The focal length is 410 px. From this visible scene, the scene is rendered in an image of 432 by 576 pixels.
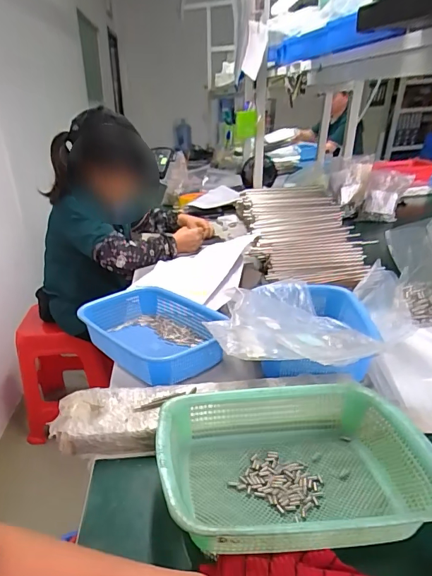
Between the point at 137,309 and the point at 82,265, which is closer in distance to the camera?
the point at 137,309

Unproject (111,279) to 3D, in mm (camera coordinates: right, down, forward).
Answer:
(-322, -20, 1251)

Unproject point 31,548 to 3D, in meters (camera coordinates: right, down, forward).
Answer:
(-0.155, 0.219, 0.295)

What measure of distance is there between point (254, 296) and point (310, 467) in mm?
368

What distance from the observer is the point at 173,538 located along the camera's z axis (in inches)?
17.60

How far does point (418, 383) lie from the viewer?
695 mm

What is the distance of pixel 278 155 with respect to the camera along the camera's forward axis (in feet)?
9.005

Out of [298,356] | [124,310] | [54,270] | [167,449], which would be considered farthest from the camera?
[54,270]

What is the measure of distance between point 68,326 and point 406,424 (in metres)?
1.162

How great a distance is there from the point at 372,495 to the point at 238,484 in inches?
6.25

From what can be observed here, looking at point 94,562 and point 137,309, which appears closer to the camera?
point 94,562

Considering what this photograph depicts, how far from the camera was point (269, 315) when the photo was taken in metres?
0.793

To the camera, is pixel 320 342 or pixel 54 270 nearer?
pixel 320 342

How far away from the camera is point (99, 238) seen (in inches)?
46.07

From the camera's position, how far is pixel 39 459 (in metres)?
1.546

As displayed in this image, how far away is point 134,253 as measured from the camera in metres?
1.230

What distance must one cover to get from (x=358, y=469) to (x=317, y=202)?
92.4 centimetres

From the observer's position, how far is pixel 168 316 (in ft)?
2.894

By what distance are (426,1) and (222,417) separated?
0.509 meters

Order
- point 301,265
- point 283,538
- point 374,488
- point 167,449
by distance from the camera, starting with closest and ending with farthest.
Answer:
point 283,538 → point 167,449 → point 374,488 → point 301,265

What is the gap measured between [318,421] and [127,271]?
806mm

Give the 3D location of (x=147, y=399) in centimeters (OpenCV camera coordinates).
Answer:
(-10.6, 17.1, 60.0)

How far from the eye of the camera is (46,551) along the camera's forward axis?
0.972 feet
